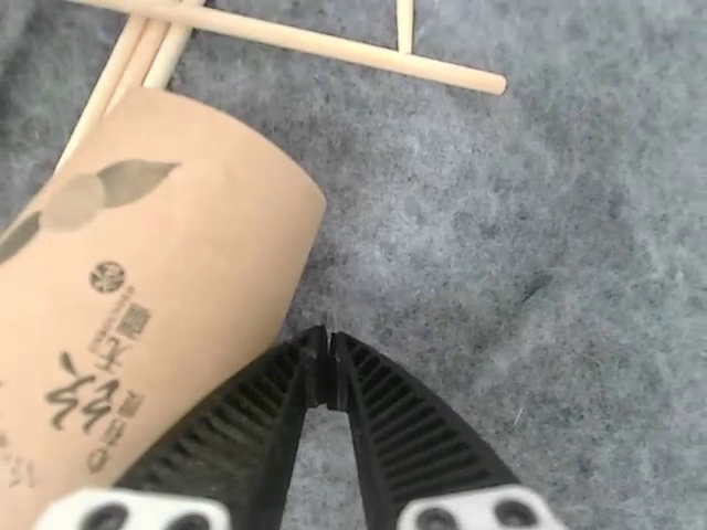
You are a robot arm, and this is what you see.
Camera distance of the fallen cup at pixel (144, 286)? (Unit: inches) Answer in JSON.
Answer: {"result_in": 3.5}
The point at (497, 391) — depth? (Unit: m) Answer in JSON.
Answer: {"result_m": 0.154}
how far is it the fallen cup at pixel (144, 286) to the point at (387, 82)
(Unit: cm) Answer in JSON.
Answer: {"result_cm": 10.1}
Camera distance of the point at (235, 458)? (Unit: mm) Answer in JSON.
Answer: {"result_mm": 85}
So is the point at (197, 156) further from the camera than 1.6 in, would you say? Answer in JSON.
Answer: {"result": true}
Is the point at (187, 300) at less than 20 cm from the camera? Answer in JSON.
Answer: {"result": true}
